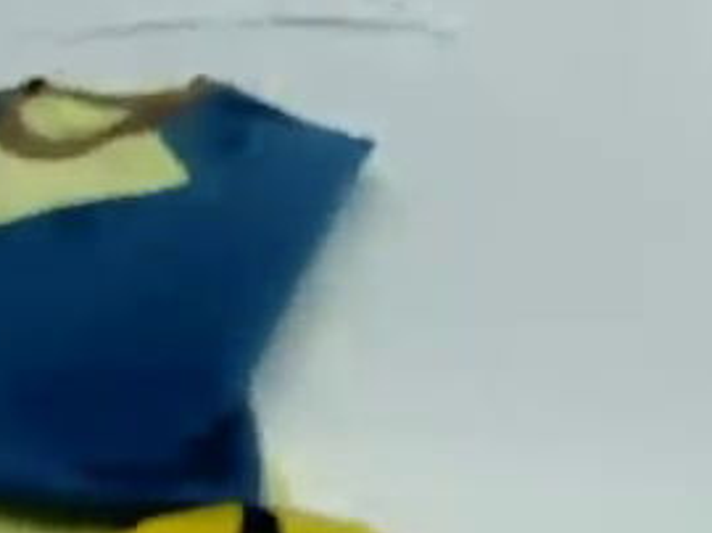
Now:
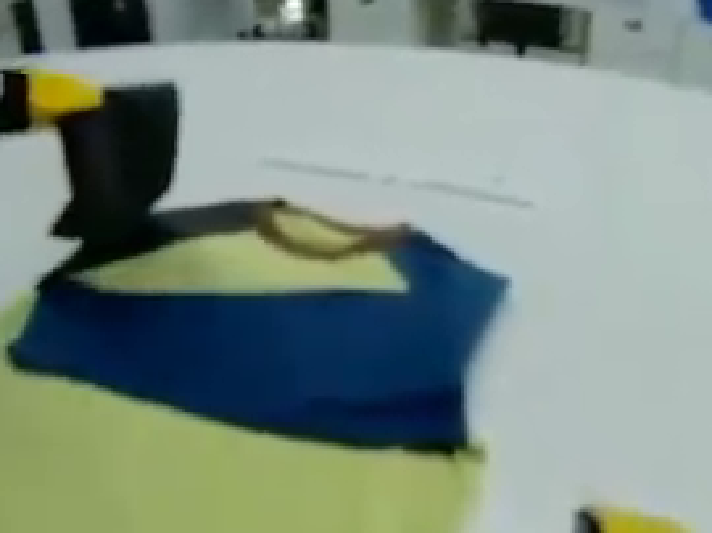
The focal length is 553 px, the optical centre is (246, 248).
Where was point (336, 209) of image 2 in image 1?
[123, 77]
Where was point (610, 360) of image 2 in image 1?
[604, 290]
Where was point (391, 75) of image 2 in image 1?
out of view
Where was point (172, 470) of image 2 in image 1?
out of view
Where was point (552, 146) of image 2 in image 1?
out of view
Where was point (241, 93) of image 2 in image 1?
out of view
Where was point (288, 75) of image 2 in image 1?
out of view
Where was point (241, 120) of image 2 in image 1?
out of view
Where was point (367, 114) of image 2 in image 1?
out of view
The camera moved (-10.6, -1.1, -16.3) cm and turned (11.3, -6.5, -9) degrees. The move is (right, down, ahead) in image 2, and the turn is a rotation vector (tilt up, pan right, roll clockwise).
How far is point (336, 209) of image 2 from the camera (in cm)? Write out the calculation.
Same point in image 1: (123, 77)
Lens distortion: too large to triangulate
Estimated depth: about 49.9 cm
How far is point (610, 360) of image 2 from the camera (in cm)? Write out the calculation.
Same point in image 1: (604, 290)
Lens distortion: too large to triangulate
Estimated depth: about 29.2 cm
